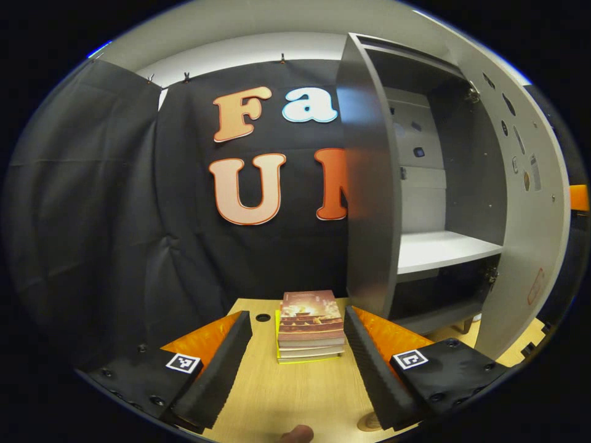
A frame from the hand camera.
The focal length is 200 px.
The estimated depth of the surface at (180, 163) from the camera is 0.775 metres.
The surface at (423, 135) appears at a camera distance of 0.535 metres.
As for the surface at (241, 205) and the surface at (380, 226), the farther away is the surface at (241, 205).
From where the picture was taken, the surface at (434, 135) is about 0.528 metres away.
